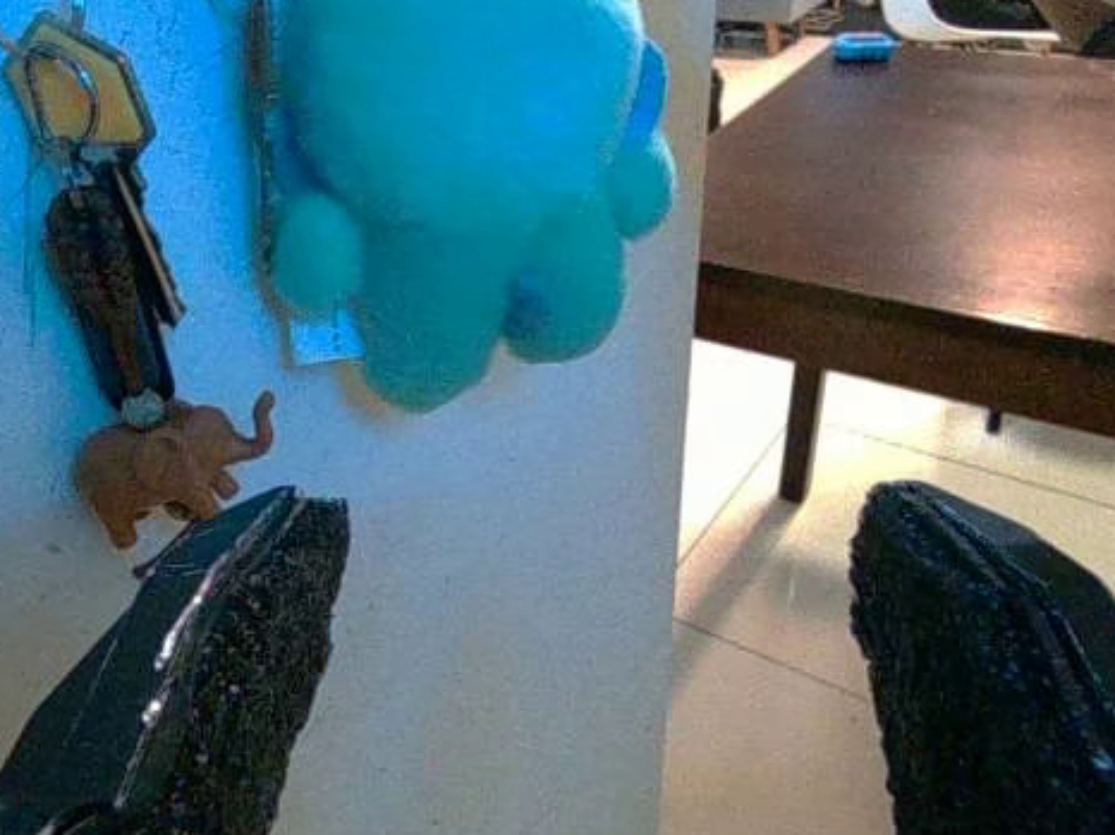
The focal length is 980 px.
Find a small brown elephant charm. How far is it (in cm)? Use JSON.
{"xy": [173, 462], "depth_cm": 15.9}
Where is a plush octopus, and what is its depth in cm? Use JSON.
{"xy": [460, 144], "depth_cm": 16.8}
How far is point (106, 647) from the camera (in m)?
0.079
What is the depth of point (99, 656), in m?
0.078
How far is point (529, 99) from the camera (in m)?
0.168
